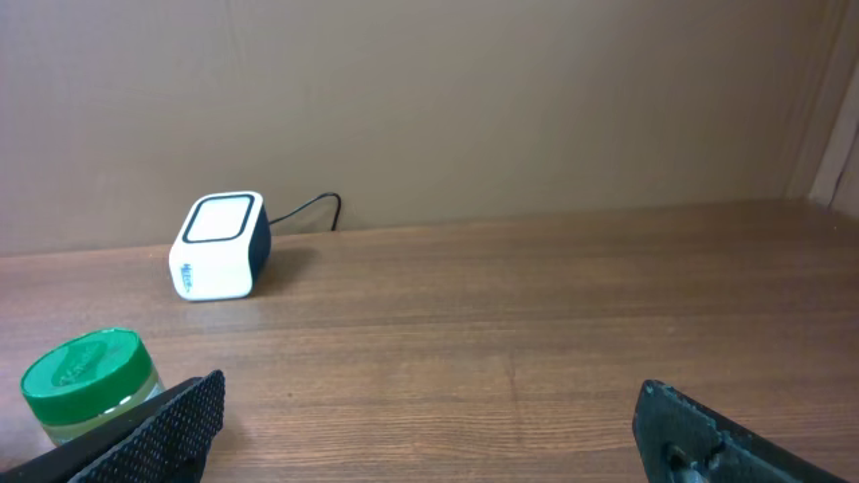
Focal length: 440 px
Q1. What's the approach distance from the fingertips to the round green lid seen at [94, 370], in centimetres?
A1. Approximately 13.5 cm.

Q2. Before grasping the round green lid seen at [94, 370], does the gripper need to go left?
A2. yep

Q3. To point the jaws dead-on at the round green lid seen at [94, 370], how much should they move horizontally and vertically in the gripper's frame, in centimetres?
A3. Left 20.5 cm, down 11.3 cm.

